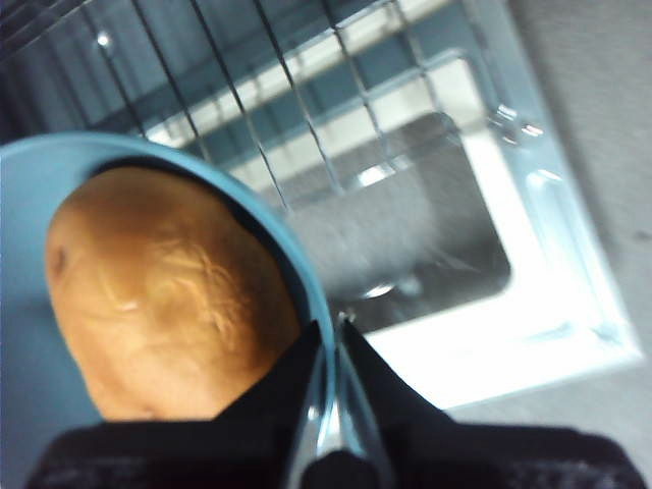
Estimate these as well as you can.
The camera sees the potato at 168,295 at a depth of 11.2 centimeters.
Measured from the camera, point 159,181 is 12.2 centimeters away.
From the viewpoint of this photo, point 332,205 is 26.5 centimeters away.
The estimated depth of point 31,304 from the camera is 15.5 centimeters.
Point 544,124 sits 22.9 centimeters from the camera.
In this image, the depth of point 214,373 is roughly 11.3 centimeters.
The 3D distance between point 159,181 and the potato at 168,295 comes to 3.1 centimeters.
